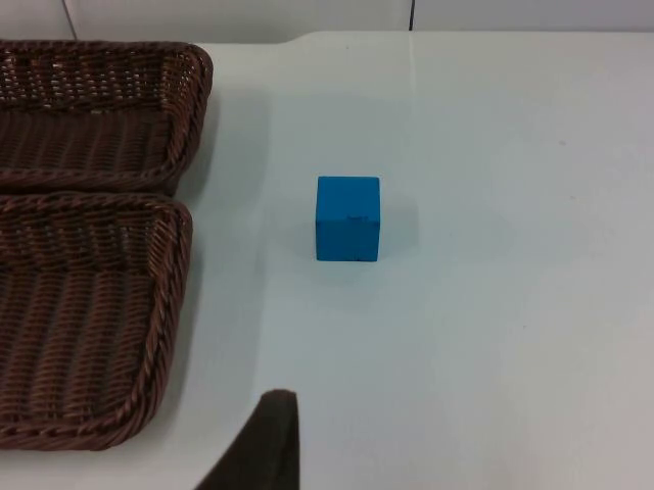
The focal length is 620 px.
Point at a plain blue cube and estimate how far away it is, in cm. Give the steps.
Location: (348, 214)
Edge pixels: (347, 177), (347, 260)
Span in the image = 260 - 177 = 83 px
Real span ≈ 6.6 cm
Depth = focal length · real span / span in the image = 620 · 6.6 / 83 = 49.3 cm
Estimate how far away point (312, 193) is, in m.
0.552
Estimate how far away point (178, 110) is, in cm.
57.8
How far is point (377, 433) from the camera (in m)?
0.405
